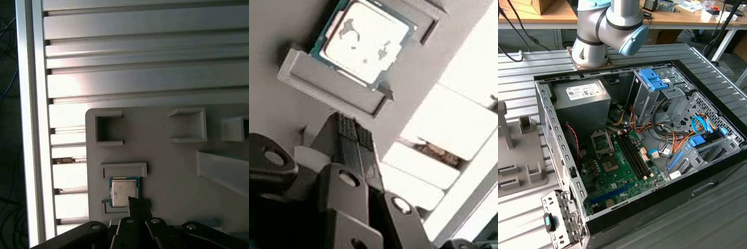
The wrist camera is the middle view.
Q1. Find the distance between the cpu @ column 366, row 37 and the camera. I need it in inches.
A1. Roughly 9.3 inches.

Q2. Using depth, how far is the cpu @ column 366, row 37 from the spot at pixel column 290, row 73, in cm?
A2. Roughly 4.1 centimetres.

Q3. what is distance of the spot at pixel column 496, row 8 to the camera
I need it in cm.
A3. Roughly 25.6 centimetres.

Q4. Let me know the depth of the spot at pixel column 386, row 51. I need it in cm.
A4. Roughly 23.9 centimetres.

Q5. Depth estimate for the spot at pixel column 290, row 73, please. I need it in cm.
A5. Roughly 24.4 centimetres.

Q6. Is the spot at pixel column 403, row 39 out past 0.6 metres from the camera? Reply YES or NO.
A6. NO.

